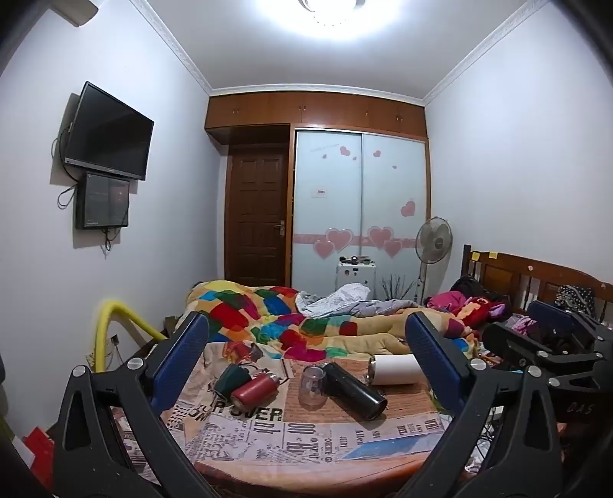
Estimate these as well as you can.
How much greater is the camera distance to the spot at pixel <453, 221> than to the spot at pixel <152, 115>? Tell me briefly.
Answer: About 2.0 feet further away.
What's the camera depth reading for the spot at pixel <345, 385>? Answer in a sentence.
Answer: It's 1.6 feet away.
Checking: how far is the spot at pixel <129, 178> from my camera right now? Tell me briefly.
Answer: 3.7 feet or so.
